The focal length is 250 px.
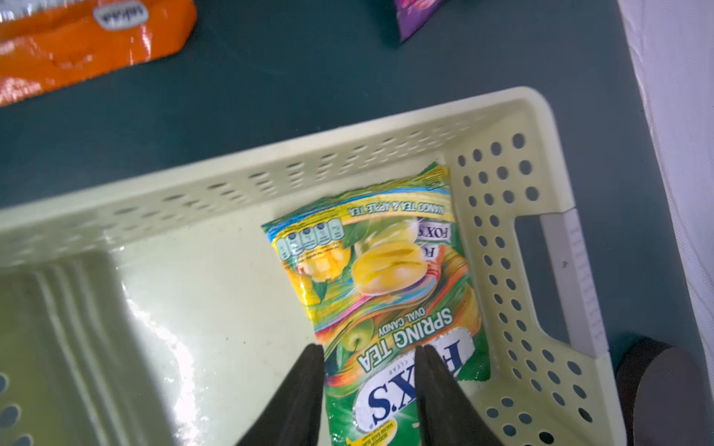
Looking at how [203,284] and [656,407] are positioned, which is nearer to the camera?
[203,284]

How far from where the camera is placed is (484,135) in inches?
6.31

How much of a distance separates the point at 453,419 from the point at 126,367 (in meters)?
0.18

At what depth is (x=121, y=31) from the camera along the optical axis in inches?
5.21

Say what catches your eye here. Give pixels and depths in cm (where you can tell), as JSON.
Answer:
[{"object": "green-yellow candy packet", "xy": [379, 270], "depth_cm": 16.6}, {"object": "pale yellow-green basket", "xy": [270, 170]}]

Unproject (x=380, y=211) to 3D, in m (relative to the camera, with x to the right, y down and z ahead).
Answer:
(0.010, -0.003, 0.163)

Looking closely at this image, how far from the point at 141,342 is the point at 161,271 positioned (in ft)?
0.13

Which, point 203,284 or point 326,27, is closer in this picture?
point 203,284

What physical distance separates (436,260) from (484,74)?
0.17 m

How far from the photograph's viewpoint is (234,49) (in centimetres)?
16.6

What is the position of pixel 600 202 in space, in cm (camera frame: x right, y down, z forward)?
(25.1, -1.5, 26.8)

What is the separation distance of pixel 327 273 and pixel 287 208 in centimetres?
5.0

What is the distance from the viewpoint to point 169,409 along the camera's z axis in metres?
0.15

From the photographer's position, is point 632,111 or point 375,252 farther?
point 632,111

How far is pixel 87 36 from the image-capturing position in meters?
0.13

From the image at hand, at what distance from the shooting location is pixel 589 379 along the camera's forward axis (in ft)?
0.48

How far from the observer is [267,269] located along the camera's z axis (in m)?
0.17

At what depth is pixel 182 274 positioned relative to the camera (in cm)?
15.2
